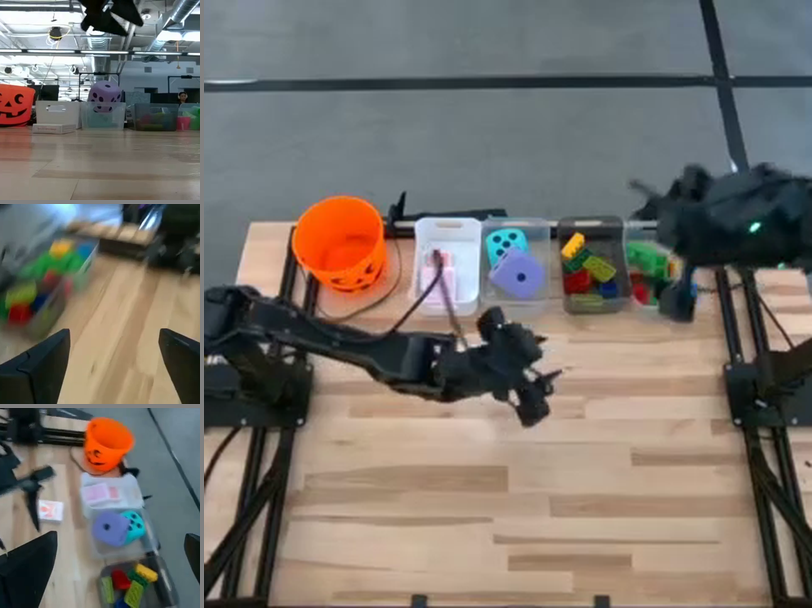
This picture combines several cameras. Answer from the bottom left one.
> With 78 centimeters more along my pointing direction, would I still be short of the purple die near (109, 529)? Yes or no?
No
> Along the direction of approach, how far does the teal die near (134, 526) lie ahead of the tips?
Approx. 39 centimeters.
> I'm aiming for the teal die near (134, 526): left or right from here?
Right, as far as I can tell.
